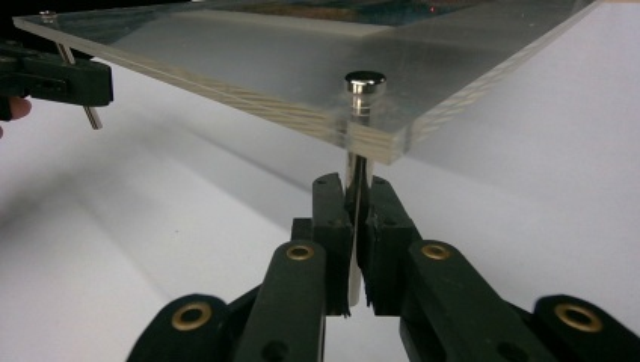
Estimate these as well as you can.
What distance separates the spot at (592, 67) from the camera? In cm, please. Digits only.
21.4
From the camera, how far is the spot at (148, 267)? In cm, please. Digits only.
19.5
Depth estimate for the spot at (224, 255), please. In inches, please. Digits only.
7.4
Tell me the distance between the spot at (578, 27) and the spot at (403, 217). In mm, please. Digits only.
273
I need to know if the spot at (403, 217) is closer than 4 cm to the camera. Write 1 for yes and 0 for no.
0
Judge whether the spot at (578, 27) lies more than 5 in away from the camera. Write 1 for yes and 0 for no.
1
